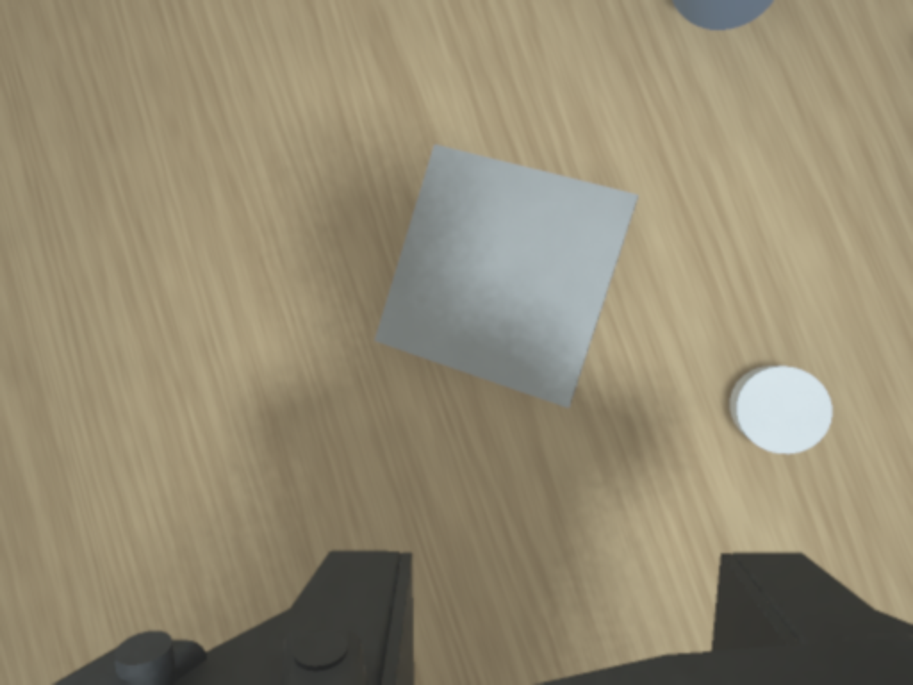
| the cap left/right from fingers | right by 12.6 cm |
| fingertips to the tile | 27.2 cm |
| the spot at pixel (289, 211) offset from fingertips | left by 11.0 cm, up by 4.0 cm, forward by 32.3 cm |
